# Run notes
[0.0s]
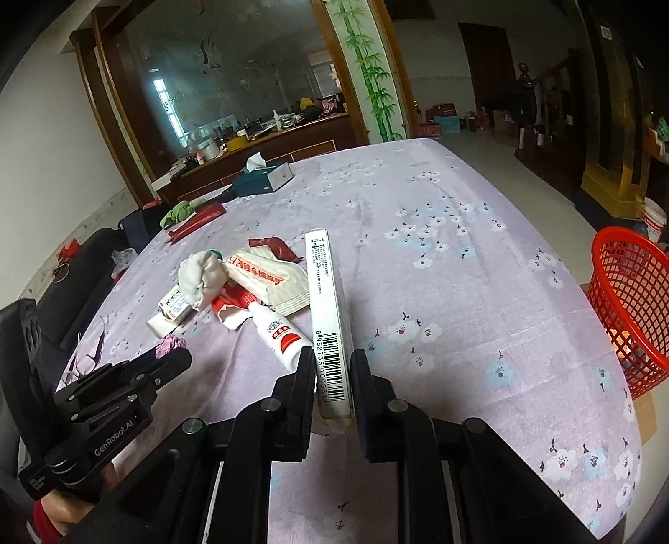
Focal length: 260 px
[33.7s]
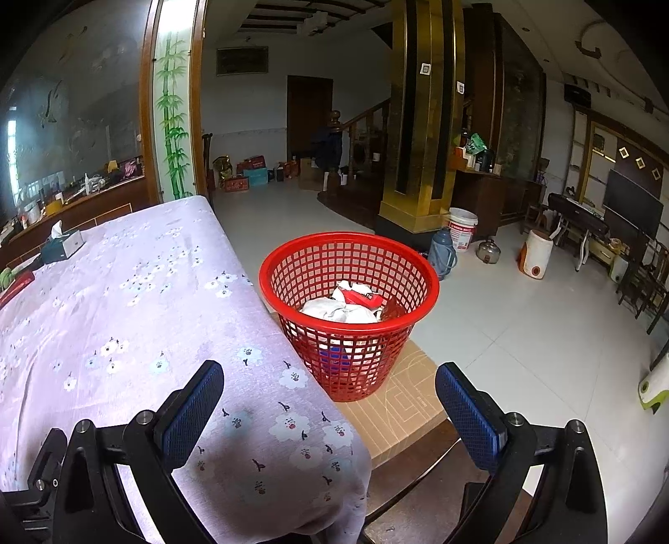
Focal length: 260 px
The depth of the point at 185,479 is 11.4 centimeters.
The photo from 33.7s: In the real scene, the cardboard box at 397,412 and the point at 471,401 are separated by 29.6 centimeters, point to point.
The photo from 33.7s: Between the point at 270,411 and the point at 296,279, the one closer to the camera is the point at 270,411.
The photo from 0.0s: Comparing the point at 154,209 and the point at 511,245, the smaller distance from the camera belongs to the point at 511,245.
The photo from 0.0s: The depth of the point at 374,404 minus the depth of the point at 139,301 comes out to -32.9 centimeters.
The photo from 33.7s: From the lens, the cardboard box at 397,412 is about 33.0 centimeters away.
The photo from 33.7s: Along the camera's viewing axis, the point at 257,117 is 376.5 centimeters out.
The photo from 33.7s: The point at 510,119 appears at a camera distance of 222.6 centimeters.
